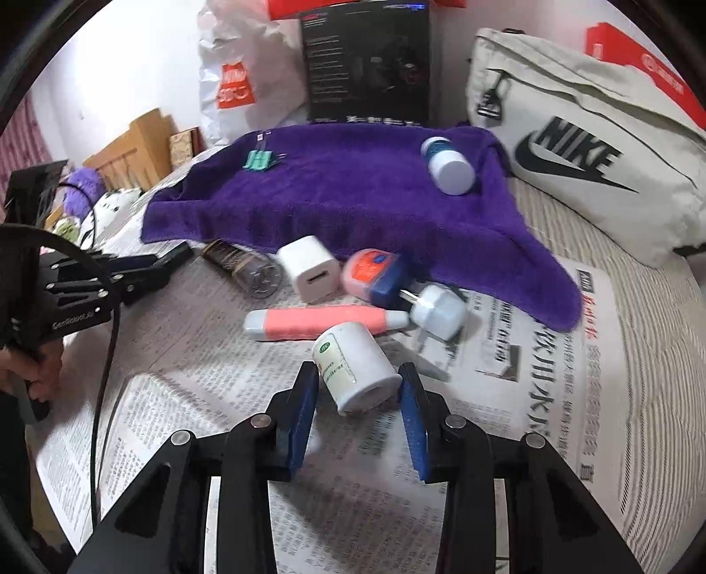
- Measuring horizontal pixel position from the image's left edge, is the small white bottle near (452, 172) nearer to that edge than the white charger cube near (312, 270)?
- no
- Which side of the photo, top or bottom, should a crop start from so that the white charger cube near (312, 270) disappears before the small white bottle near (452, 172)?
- bottom
